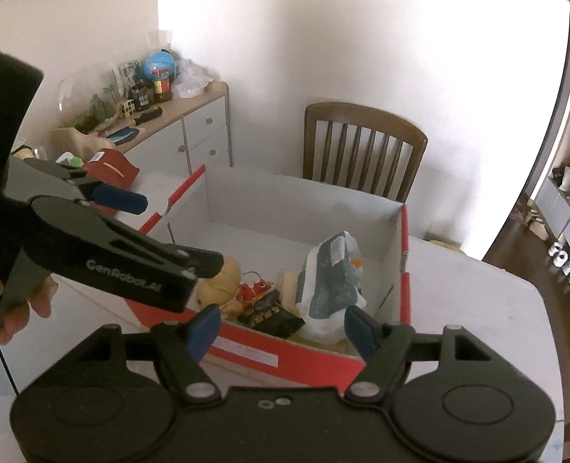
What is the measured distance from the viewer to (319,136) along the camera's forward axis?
101.9cm

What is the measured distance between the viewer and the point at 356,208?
1.125 feet

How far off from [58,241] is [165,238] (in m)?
0.240

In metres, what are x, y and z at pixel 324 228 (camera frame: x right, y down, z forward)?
(0.054, -0.004, 0.377)

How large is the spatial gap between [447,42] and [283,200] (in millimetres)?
842

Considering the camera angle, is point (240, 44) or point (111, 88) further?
point (240, 44)

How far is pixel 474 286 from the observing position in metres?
0.356

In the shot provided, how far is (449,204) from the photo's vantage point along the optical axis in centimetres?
101.8

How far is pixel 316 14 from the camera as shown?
2.413ft

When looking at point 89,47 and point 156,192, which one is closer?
point 156,192

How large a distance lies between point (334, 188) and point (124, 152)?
0.565 m

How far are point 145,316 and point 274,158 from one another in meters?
0.997

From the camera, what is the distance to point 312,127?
97.4 centimetres

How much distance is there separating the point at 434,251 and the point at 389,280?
17.0 centimetres

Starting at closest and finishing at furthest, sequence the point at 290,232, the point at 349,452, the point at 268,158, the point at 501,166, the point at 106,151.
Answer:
the point at 349,452
the point at 290,232
the point at 106,151
the point at 501,166
the point at 268,158

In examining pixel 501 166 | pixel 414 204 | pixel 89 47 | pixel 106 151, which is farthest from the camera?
pixel 414 204

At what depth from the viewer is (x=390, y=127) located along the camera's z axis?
872 mm

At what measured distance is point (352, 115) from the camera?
91.0 centimetres

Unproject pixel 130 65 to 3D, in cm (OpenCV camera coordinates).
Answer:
(-59.7, -66.1, 82.1)

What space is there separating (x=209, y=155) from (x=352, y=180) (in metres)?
0.574

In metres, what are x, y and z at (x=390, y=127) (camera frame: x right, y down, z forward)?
(0.365, -0.365, 0.875)

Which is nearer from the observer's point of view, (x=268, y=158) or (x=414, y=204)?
(x=414, y=204)

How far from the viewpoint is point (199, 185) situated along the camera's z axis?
1.203 feet
